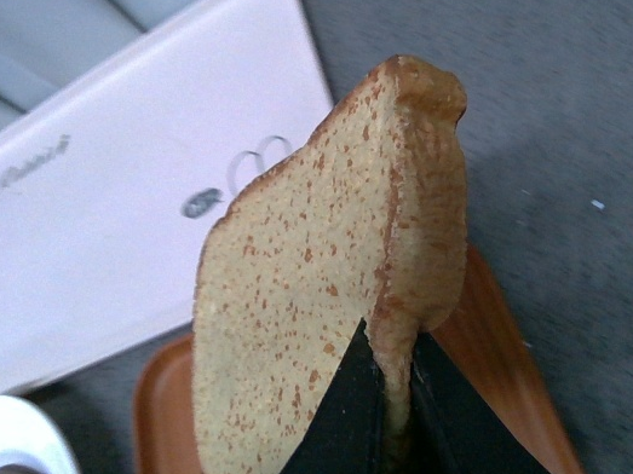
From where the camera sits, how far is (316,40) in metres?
0.339

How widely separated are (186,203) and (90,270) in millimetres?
96

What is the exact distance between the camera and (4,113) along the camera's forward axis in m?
0.451

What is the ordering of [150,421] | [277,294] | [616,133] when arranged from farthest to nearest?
[150,421], [616,133], [277,294]

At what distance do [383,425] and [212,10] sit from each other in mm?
393

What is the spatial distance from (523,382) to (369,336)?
0.151 m

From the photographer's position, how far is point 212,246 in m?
0.193

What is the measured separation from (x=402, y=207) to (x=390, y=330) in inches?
0.84

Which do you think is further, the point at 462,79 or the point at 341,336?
the point at 462,79

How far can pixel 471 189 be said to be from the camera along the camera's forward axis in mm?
251

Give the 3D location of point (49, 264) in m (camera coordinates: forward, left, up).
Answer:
(0.394, 0.214, -0.022)

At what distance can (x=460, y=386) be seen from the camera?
7.6 centimetres

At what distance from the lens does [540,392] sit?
0.200 meters

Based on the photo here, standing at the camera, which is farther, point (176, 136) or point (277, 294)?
point (176, 136)

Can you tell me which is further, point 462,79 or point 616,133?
point 462,79

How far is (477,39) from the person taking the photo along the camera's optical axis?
0.279m

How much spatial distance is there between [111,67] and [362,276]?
403 millimetres

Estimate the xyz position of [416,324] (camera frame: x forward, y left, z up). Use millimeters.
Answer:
(84, -17, -15)

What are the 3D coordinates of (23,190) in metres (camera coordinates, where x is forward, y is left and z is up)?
(0.445, 0.266, 0.043)

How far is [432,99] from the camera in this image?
9.3cm

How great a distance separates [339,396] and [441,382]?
0.054 feet

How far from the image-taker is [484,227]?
9.50 inches

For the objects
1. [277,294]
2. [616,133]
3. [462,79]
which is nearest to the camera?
[277,294]
